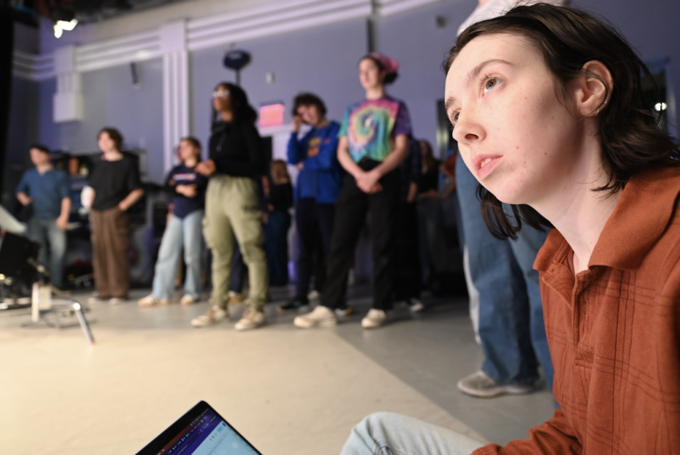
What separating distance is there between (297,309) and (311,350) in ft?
3.96

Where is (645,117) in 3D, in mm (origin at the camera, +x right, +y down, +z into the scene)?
(350, -126, 554)

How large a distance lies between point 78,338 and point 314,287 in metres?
2.32

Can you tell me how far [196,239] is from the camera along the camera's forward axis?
390 cm

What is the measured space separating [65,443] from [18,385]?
2.19 ft

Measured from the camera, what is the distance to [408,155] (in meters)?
3.45

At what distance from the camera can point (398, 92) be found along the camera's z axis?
5520 mm

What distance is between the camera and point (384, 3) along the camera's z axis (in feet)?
18.6

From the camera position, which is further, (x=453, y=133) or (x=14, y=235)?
(x=14, y=235)

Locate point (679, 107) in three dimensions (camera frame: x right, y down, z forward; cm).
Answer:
(254, -89, 363)

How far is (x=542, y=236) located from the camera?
4.35 feet

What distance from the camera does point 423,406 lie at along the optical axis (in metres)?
1.50

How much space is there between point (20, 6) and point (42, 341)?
14.8 feet

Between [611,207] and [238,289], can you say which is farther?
[238,289]

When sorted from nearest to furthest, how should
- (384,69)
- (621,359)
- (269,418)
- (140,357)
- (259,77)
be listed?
(621,359) → (269,418) → (140,357) → (384,69) → (259,77)

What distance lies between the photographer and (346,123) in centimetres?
281

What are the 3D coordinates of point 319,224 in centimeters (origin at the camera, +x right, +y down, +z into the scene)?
(-15, -3, 366)

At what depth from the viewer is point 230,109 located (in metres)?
2.88

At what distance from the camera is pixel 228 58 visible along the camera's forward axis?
21.1 feet

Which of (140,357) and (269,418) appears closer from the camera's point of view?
(269,418)

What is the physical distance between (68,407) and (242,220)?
143 centimetres

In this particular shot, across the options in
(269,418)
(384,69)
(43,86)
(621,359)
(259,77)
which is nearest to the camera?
(621,359)

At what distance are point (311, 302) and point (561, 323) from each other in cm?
330
